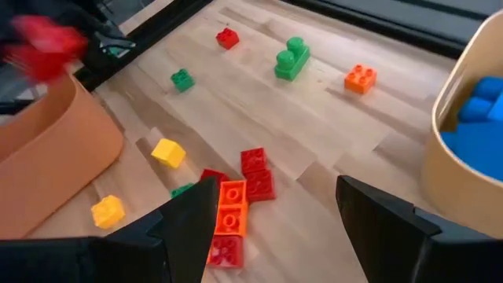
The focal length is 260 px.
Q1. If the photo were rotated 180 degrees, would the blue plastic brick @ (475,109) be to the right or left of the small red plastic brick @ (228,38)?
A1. left

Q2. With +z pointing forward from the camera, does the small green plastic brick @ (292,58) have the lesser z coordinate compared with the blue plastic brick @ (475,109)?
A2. no

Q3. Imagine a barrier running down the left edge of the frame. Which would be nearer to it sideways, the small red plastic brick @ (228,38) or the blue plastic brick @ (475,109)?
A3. the small red plastic brick

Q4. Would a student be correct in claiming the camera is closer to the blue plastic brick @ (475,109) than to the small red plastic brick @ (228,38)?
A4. yes

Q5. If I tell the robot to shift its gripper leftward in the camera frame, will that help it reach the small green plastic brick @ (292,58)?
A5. no

